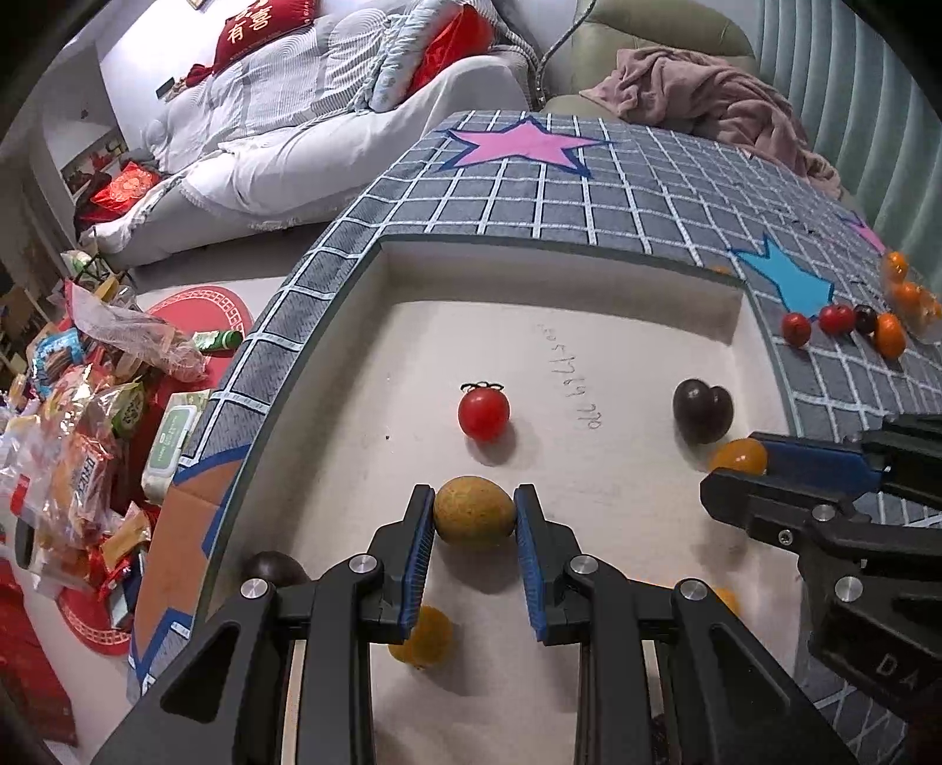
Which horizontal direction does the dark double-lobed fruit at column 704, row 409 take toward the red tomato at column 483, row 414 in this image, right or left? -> left
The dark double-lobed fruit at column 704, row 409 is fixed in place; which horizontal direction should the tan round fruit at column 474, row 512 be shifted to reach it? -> right
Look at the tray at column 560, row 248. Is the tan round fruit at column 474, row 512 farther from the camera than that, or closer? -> closer
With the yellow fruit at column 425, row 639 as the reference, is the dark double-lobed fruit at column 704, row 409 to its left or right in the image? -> right
